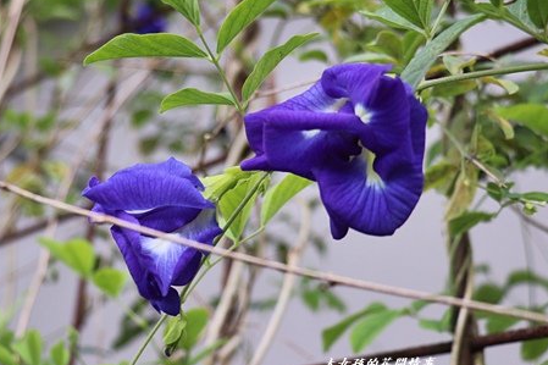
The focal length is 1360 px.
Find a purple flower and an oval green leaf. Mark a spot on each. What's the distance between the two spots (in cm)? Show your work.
Purple flower: at (349, 147), depth ≈ 38.5 cm
Oval green leaf: at (145, 46), depth ≈ 43.6 cm
Offset in the image plane ≈ 6.5 cm
Depth offset = 43.6 - 38.5 = 5.1 cm
Total distance = √(offset in the image plane² + depth offset²) = √(6.5² + 5.1²) = 8.3 cm
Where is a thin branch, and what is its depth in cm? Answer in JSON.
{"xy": [269, 265], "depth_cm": 37.0}
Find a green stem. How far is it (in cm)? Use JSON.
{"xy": [187, 287], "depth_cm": 42.3}
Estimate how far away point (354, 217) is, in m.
0.380
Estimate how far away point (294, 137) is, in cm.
38.6
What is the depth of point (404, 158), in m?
0.373
